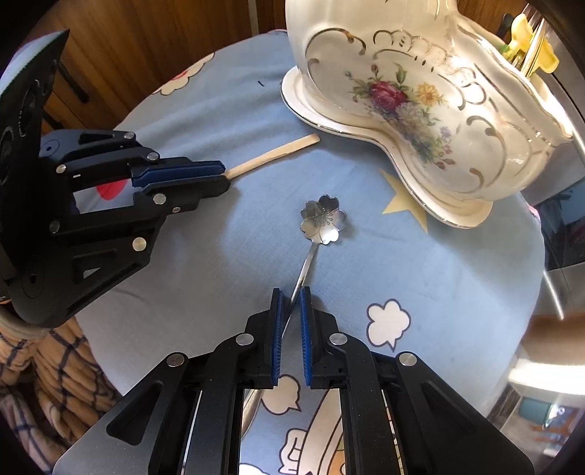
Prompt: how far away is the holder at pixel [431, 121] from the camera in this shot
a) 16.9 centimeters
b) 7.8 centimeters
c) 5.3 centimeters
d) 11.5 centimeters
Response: b

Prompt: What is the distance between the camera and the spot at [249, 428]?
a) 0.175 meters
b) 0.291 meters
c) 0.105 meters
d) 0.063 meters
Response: c

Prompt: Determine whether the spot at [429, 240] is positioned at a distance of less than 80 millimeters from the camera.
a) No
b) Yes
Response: a

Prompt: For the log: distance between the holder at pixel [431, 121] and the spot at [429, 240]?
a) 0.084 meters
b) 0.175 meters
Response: a

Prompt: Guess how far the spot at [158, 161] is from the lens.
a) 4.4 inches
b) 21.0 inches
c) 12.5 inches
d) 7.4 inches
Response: a

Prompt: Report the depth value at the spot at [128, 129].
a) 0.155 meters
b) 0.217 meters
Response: a

